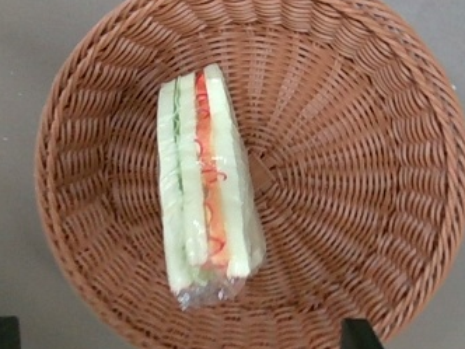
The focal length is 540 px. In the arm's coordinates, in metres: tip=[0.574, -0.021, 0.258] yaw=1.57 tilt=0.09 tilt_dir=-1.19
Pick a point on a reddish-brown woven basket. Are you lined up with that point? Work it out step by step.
Reddish-brown woven basket: pixel (353, 129)
Spot straight below the gripper: (227, 185)
Offset right in the picture ≈ 0.085 m
Offset up in the picture ≈ 0.021 m
Picture right, in the arm's axes = (cos(yaw), sin(yaw)) = (cos(1.57), sin(1.57)) = (0.001, 1.000)
Picture up, in the arm's axes = (-sin(yaw), cos(yaw)) = (-1.000, 0.001)
Move = offset right × picture right + offset up × picture up = 0.085 × (0.001, 1.000) + 0.021 × (-1.000, 0.001) = (-0.021, 0.085) m
Goal = tip + move = (0.574, -0.021) + (-0.021, 0.085) = (0.553, 0.064) m
Length of the move = √((-0.021)² + 0.085²) = 0.088 m
Lined up (within 0.02 m)? 0.088 ≥ 0.02, so no
